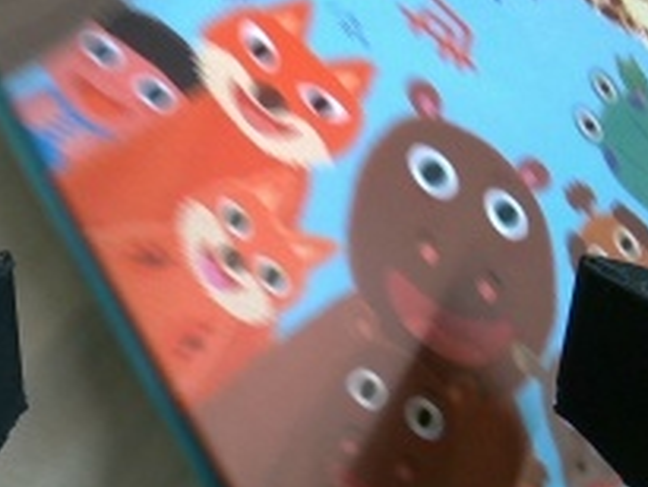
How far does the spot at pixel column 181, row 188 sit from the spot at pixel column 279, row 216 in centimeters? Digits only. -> 1.4
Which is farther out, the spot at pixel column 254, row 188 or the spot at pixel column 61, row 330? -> spot at pixel column 61, row 330
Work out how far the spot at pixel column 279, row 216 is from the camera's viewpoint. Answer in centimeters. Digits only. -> 8.8
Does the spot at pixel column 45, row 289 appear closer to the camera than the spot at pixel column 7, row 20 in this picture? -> No
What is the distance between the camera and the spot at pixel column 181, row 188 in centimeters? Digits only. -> 8.1
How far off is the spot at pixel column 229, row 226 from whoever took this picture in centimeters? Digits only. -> 8.3
